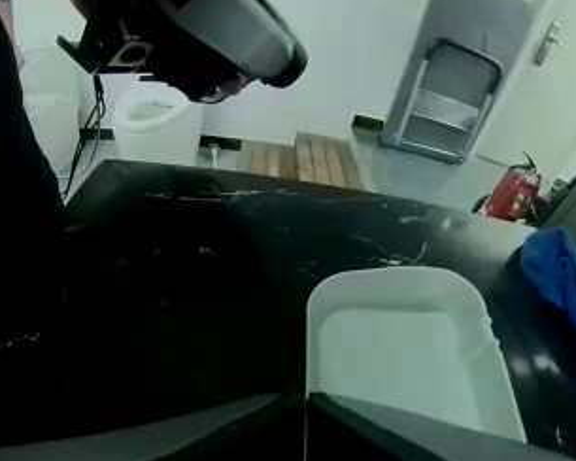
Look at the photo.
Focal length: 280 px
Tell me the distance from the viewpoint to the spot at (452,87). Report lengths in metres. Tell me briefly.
Around 1.46 meters.
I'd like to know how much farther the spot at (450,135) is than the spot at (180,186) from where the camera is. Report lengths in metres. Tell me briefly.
Something like 1.48 meters.
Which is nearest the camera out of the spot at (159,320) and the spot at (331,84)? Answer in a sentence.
It looks like the spot at (159,320) is nearer.
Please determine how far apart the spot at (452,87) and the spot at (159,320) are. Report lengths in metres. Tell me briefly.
About 1.91 meters apart.
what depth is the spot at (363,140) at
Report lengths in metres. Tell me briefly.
Somewhere near 1.80 meters.
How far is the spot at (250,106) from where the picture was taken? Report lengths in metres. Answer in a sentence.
I'd say 1.75 meters.
